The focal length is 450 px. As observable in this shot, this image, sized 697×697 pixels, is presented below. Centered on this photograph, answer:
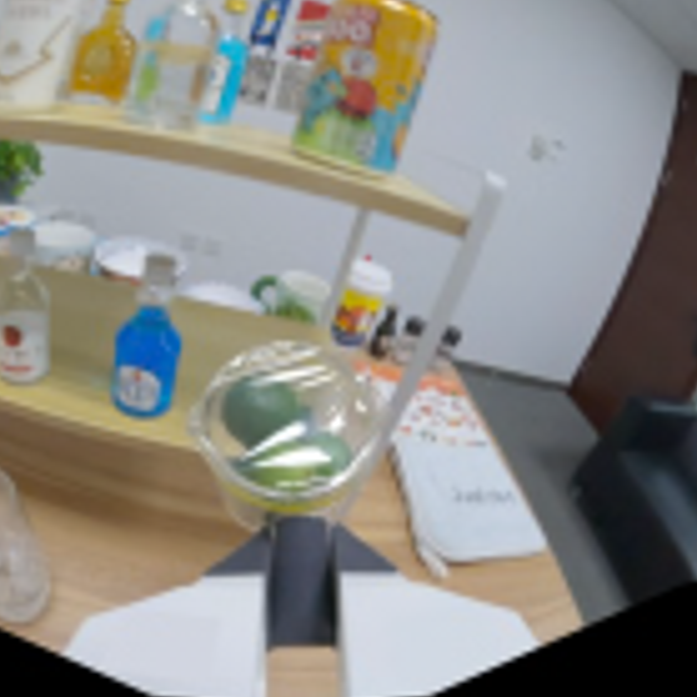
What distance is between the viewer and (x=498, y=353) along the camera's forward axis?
2622mm

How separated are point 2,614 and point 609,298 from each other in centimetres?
315.8

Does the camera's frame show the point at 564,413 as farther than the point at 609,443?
Yes

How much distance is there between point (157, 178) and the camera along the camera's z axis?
176.6cm

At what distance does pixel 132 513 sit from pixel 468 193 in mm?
2115

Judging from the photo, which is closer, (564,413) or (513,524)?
(513,524)

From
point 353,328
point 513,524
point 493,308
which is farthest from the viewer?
point 493,308

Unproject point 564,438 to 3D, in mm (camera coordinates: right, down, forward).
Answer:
(1255, 531, 2278)

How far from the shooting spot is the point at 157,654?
0.061 meters

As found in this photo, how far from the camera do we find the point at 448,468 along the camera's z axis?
1.764 ft

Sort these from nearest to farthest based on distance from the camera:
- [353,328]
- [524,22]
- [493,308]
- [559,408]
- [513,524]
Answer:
1. [513,524]
2. [353,328]
3. [524,22]
4. [493,308]
5. [559,408]

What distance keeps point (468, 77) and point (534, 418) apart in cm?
185.5

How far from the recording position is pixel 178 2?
0.145m

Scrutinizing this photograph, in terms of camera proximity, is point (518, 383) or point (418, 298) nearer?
point (418, 298)

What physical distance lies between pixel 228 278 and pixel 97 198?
0.772 m

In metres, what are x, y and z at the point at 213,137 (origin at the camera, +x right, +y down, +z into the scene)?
(-0.063, -0.101, 0.186)

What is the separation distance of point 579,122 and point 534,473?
1852 millimetres

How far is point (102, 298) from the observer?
1.122ft

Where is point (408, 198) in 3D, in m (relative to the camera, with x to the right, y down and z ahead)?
(0.028, -0.066, 0.187)

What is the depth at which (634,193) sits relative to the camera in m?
2.209

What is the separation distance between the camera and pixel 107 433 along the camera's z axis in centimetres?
22.9

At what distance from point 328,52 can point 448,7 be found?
2069 millimetres

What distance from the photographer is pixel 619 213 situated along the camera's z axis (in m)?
2.261
